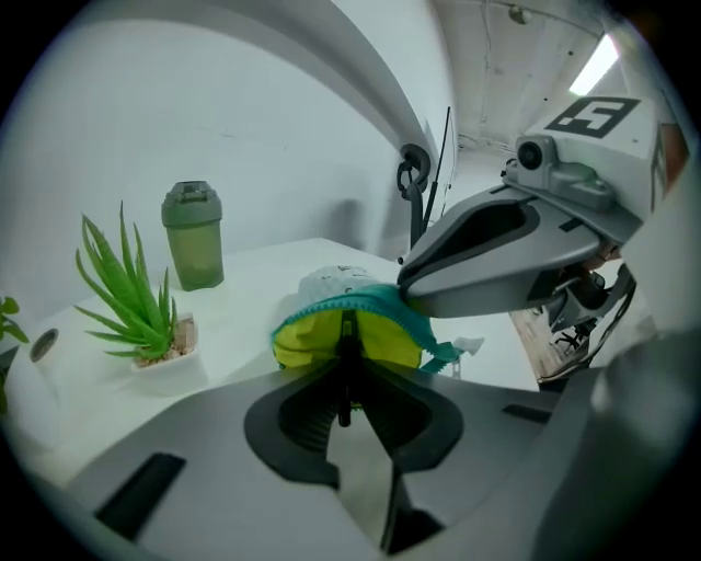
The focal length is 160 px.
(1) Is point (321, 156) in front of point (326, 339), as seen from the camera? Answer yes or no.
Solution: No.
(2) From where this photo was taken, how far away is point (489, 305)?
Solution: Point (489, 305) lies at roughly 62 mm from the camera.
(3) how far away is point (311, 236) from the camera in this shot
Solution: From the lens, point (311, 236) is about 637 mm away.
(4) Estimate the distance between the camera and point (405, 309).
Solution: The camera sees point (405, 309) at a depth of 90 mm.
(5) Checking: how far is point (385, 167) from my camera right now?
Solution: By my estimate, point (385, 167) is 892 mm from the camera.
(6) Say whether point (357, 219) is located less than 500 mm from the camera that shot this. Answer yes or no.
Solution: No.
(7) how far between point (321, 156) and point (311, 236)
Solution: The distance separating point (321, 156) and point (311, 236) is roughly 307 mm.
